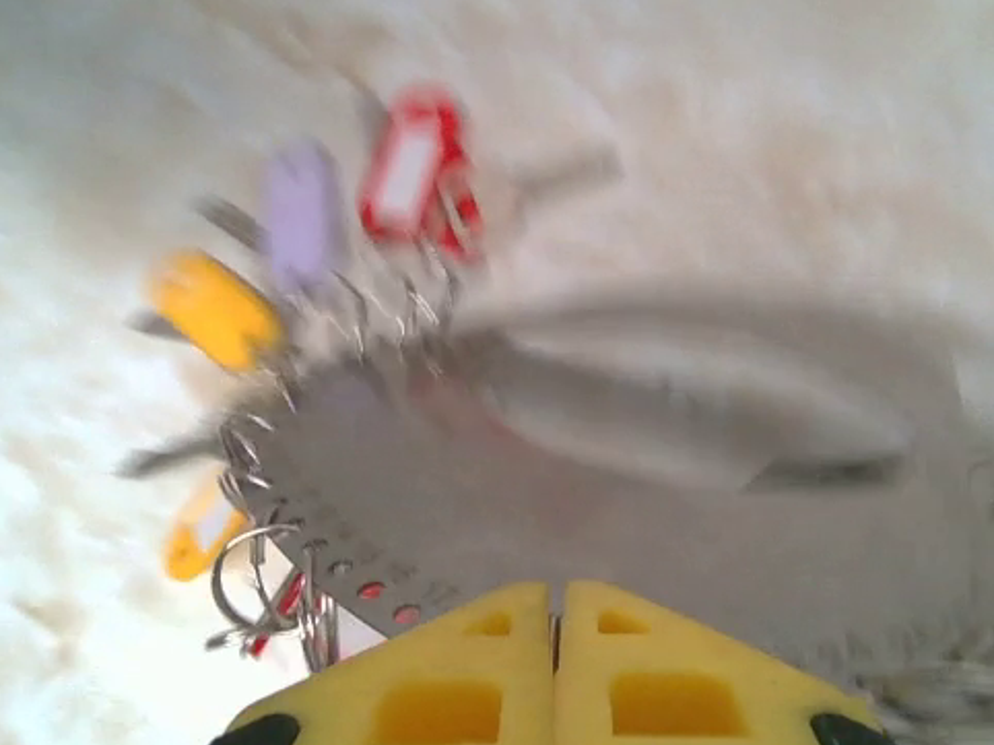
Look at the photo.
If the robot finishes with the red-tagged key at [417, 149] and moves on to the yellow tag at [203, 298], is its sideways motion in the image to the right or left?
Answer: left
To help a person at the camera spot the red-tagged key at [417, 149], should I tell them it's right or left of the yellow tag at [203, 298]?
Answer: right
